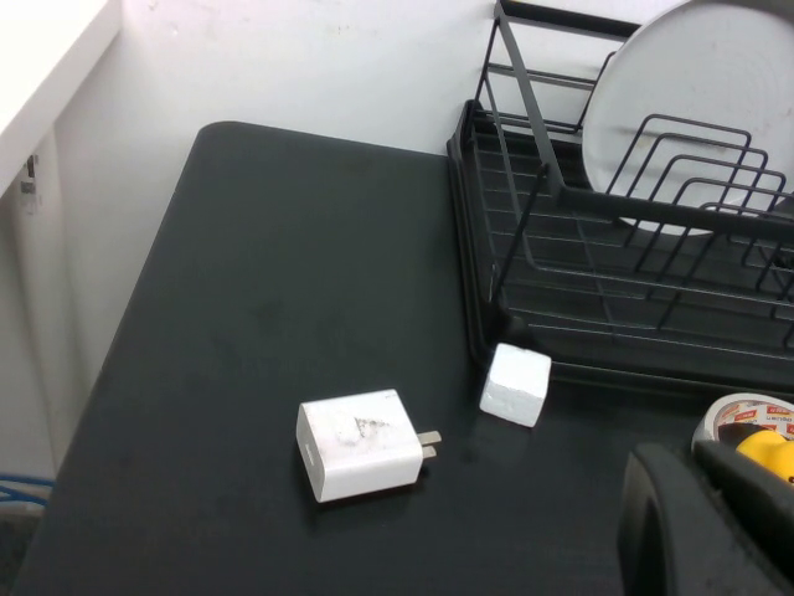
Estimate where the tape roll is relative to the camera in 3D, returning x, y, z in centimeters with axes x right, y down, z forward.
[22.7, 6.4, 47.9]
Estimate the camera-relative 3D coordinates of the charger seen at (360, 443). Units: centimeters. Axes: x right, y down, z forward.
[-1.6, 6.8, 37.9]
